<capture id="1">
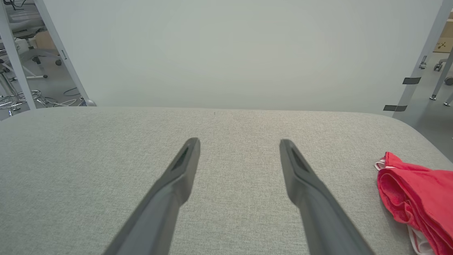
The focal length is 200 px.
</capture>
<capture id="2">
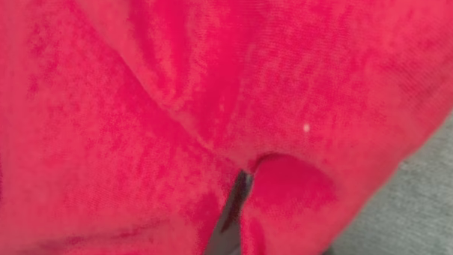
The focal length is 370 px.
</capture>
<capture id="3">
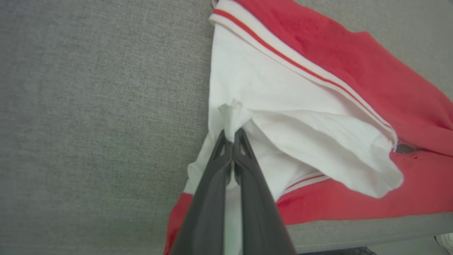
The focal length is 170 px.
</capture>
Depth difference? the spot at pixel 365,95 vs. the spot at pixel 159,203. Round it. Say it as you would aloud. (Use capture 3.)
five centimetres
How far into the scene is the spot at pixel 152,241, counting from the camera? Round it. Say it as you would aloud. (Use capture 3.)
eleven centimetres
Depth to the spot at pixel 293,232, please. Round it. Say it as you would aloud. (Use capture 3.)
fourteen centimetres
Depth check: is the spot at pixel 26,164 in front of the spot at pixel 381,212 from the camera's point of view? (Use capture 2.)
nope
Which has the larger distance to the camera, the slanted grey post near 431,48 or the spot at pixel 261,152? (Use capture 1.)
the slanted grey post near 431,48
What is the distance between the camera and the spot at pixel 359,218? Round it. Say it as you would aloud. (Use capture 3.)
sixteen centimetres
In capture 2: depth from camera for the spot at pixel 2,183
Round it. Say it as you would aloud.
fifteen centimetres
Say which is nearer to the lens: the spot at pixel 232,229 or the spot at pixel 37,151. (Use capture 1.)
the spot at pixel 232,229
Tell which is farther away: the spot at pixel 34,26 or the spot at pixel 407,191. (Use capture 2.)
the spot at pixel 34,26
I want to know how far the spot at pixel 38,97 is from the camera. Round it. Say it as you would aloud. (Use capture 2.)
fourteen centimetres
